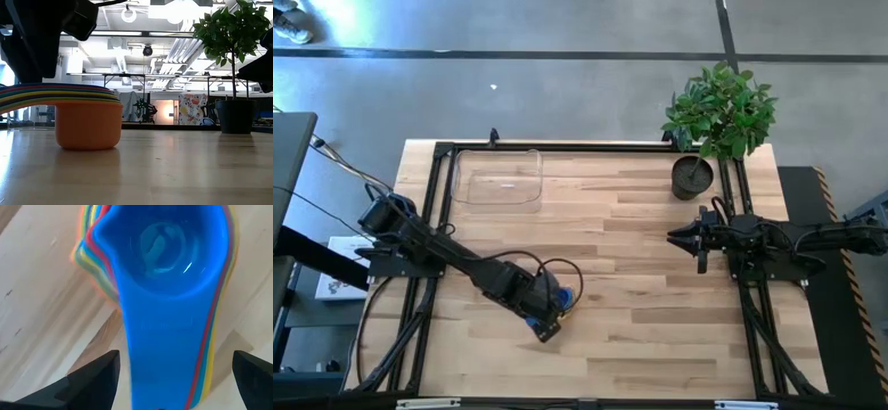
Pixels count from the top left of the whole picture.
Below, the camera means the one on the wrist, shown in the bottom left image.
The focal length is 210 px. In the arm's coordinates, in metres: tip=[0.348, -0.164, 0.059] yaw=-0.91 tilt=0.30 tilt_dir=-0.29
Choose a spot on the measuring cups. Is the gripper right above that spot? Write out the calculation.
Measuring cups: at (165, 258)
Where the gripper would land: (179, 360)
Error right in the image ≈ -0.007 m
Error up in the image ≈ 0.051 m
Image right, in the arm's axes = (cos(yaw), sin(yaw)) = (cos(-0.91), sin(-0.91)) = (0.614, -0.790)
Image up, in the arm's axes = (-sin(yaw), cos(yaw)) = (0.790, 0.614)
Move = error right × image right + error up × image up = -0.007 × (0.614, -0.790) + 0.051 × (0.790, 0.614) = (0.036, 0.037) m
Target = tip + move = (0.348, -0.164) + (0.036, 0.037) = (0.384, -0.127) m
Length of the move = √(0.036² + 0.037²) = 0.052 m
Lined up (within 0.02 m)? 0.052 ≥ 0.02, so no
